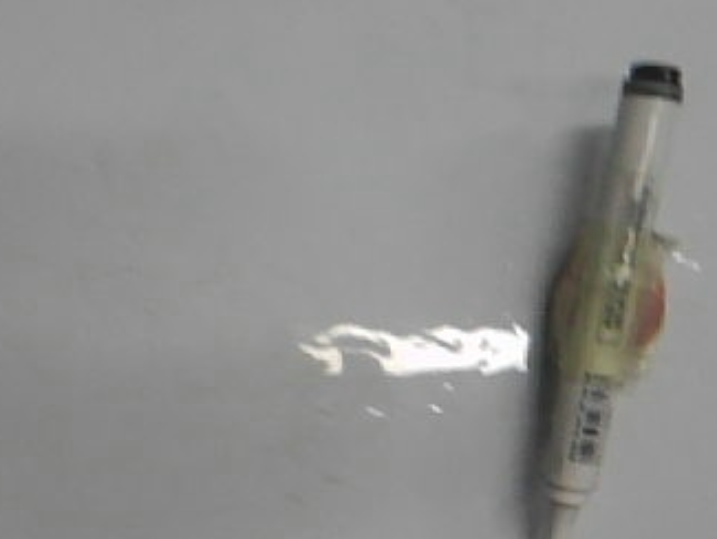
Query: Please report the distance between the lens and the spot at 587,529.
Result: 0.303m
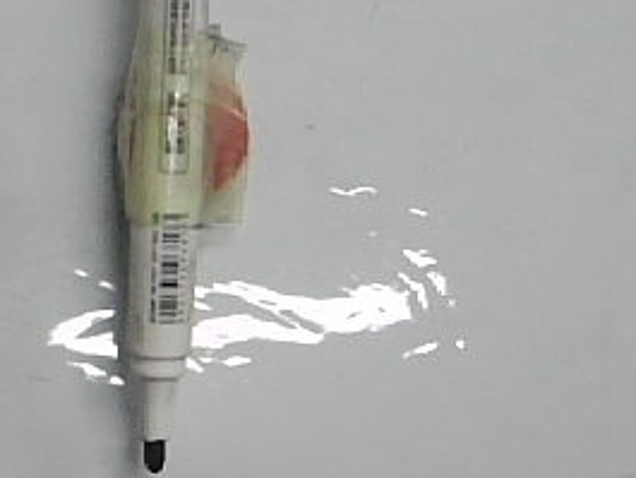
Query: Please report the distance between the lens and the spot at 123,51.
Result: 0.273m
